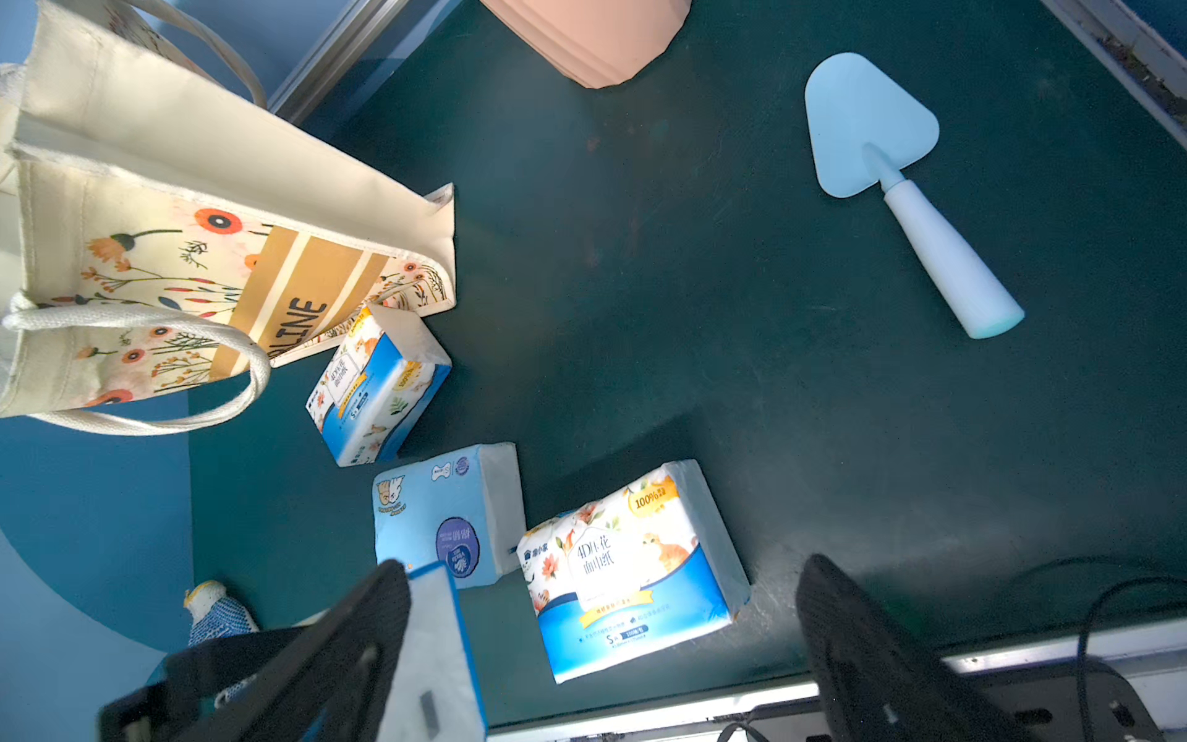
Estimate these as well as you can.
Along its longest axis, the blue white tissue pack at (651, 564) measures 14.1 centimeters.
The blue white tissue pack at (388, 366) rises 7.5 centimeters from the table.
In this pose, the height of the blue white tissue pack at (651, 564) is 7.7 centimeters.
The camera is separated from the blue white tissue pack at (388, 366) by 39.3 centimeters.
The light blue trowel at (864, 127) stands 3.2 centimeters high.
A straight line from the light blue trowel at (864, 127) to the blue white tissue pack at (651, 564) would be 30.8 centimeters long.
